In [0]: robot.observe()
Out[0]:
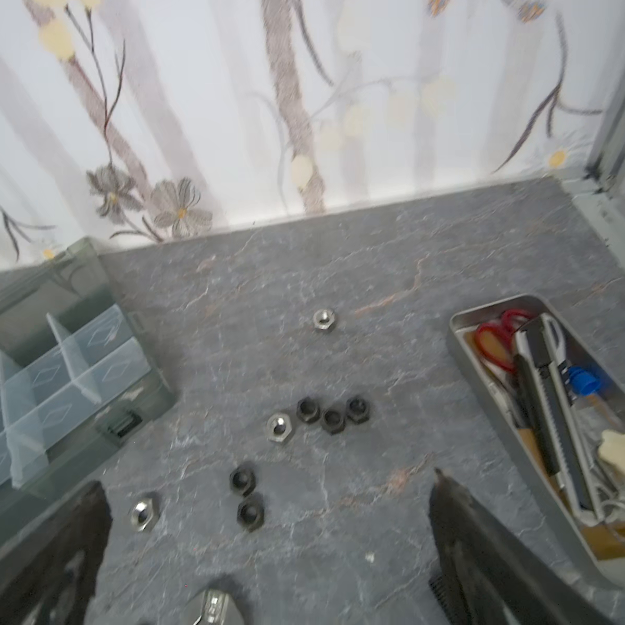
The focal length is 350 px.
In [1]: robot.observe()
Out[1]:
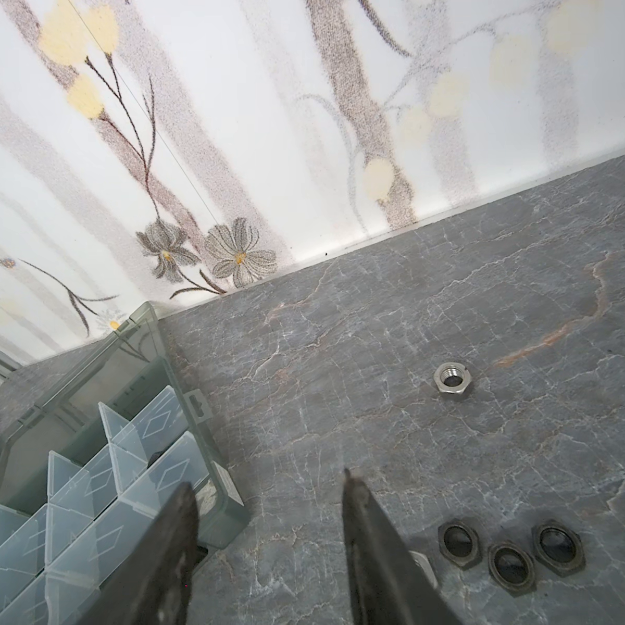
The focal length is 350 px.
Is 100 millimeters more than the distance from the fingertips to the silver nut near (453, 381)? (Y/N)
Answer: N
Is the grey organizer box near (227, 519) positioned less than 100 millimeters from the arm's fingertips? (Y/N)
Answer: N
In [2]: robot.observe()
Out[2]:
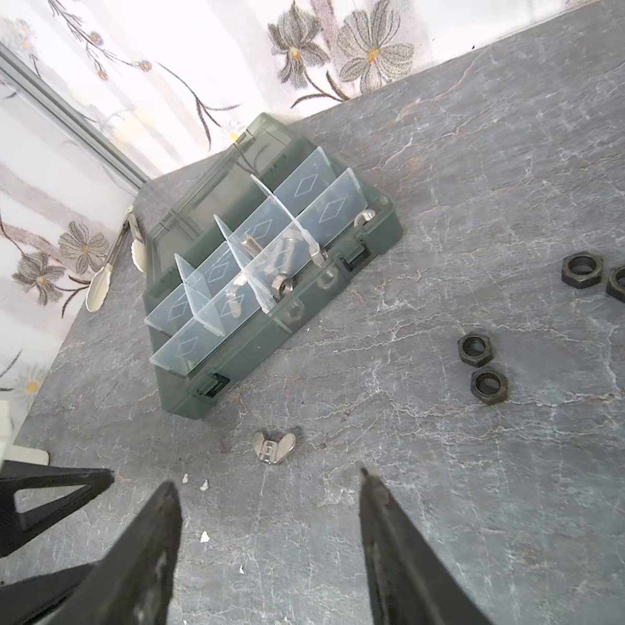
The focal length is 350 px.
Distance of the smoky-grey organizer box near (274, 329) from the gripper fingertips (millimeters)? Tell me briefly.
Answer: Around 258 millimeters, I'd say.
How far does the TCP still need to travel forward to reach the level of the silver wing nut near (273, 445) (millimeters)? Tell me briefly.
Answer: 165 millimeters forward.
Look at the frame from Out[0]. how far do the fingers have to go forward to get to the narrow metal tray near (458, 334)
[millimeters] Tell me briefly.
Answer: 212 millimeters more.
